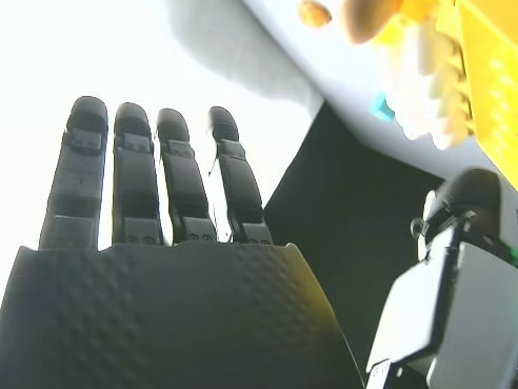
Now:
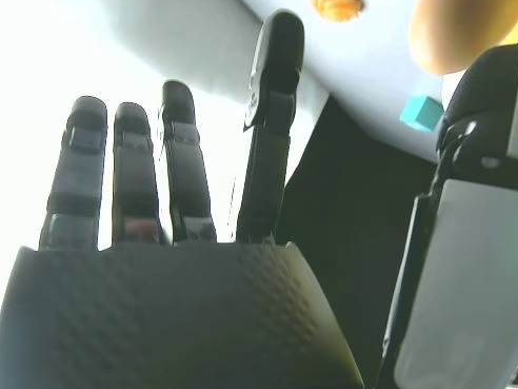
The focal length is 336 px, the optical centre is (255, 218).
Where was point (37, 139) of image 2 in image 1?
[108, 91]
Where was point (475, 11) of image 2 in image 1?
[365, 7]
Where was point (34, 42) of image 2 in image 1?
[118, 26]
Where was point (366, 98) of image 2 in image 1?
[348, 99]
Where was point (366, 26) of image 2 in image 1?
[336, 34]
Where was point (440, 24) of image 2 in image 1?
[350, 15]
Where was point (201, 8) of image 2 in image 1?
[226, 19]
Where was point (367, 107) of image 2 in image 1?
[350, 108]
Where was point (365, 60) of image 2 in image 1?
[340, 62]
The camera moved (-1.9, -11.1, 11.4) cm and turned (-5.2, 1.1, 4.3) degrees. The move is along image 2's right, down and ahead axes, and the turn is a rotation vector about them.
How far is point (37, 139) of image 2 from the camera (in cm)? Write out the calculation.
In image 1: (108, 91)
Lens distortion: too large to triangulate
Depth ≈ 26.9 cm
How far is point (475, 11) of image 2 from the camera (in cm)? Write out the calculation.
In image 1: (365, 7)
Lens distortion: too large to triangulate
Depth ≈ 12.8 cm
